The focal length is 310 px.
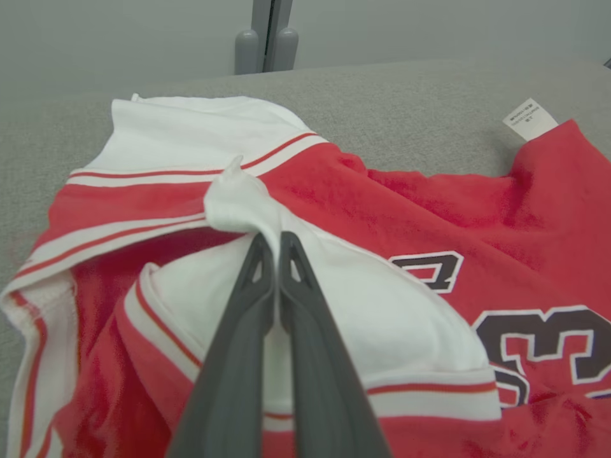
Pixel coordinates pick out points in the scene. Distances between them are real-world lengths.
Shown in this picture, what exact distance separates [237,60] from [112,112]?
1.207 ft

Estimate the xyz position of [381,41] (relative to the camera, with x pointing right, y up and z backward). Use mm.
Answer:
(141, 350, -575)

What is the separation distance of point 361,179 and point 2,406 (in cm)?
20.6

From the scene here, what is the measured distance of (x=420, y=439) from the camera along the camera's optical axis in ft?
0.395

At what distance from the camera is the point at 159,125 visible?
20.3 cm

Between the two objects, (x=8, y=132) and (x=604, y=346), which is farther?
(x=8, y=132)

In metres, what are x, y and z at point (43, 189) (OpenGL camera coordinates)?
(-0.157, 0.024, -0.173)

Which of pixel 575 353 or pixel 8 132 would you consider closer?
pixel 575 353

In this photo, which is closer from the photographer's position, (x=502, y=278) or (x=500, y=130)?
(x=502, y=278)

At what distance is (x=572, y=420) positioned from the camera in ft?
0.485

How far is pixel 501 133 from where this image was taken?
0.274 metres

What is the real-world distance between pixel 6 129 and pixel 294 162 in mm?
204

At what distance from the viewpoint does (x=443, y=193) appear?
20.3 centimetres

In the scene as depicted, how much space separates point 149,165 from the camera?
0.185 meters

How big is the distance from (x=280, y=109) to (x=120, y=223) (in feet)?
0.444

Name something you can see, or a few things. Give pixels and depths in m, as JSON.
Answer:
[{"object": "white sleeve", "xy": [387, 331], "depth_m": 0.112}]

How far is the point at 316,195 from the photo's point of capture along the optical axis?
18.7 cm

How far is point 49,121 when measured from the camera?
0.205 meters
